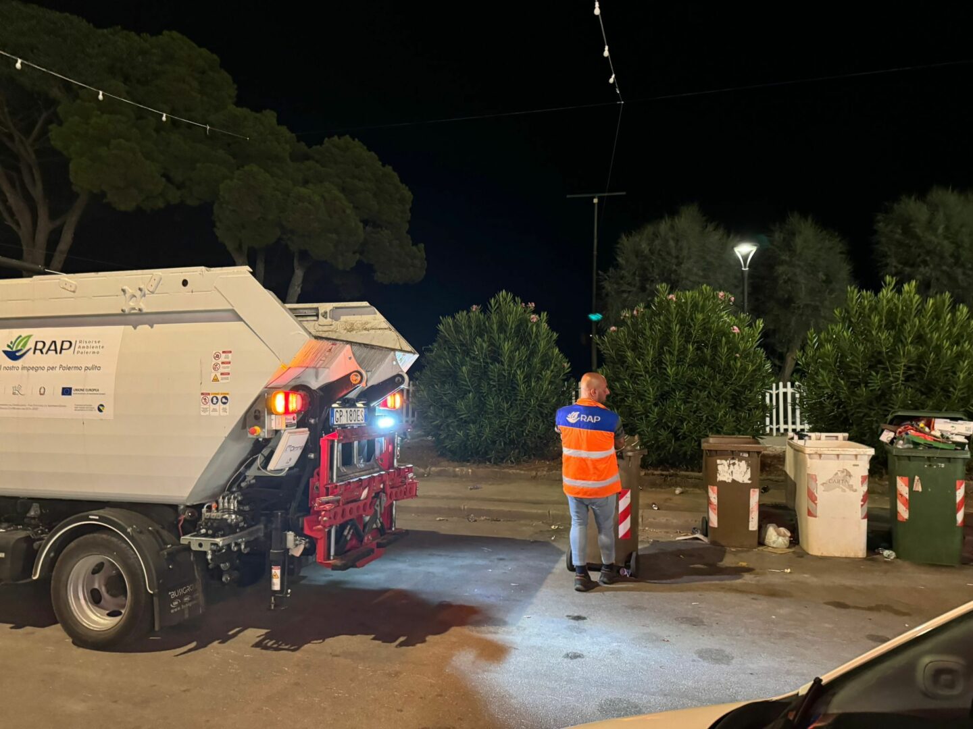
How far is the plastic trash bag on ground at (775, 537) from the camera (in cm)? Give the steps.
Edges: (762, 536), (791, 536)
Real span: about 30.5 cm
Span in the image = 791 - 762 = 29 px
Focal length: about 690 px
Distance from the camera = focal length * real span / span in the image = 690 * 30.5 / 29 = 725.7 cm
